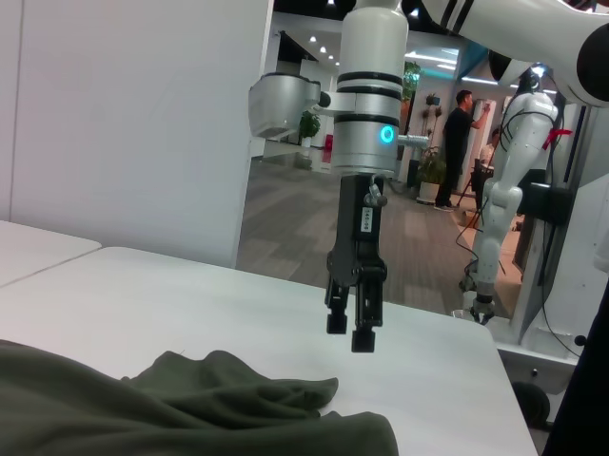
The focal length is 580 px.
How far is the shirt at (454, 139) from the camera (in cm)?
496.6
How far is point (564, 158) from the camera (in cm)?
196.5
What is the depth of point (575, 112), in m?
1.95
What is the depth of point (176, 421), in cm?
43.1
